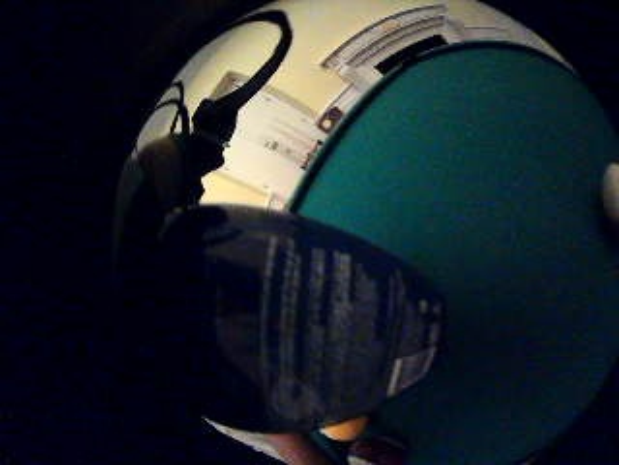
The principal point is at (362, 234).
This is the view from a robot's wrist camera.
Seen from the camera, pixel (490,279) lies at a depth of 96 millimetres.
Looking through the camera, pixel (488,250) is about 105 millimetres away.
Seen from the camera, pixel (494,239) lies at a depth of 103 millimetres.
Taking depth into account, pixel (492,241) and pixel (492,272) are 26 millimetres apart.
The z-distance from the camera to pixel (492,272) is 97 millimetres.
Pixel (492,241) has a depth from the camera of 104 millimetres.
